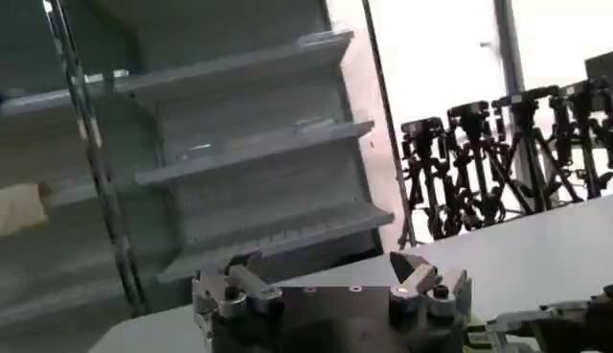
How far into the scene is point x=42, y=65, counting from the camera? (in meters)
1.141 m
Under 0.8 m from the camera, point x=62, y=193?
No
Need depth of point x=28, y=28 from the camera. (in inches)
43.7 in
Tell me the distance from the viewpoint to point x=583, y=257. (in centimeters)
48.0 cm
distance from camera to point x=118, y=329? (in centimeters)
60.4 cm
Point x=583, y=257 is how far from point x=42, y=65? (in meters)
1.626 m
